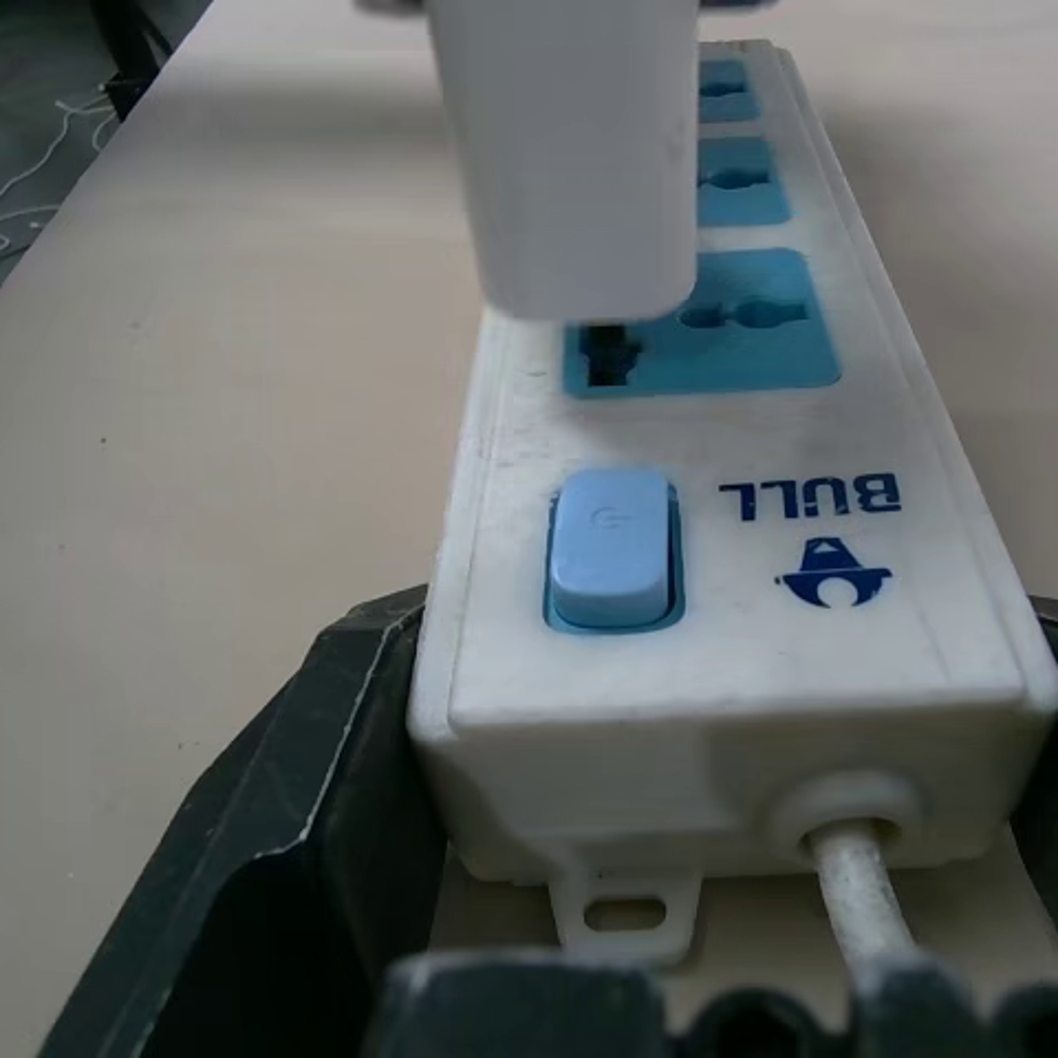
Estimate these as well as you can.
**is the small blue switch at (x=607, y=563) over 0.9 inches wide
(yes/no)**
No.

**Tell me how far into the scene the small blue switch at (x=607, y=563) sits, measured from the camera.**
3 inches.

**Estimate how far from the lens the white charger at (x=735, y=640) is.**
3 inches.

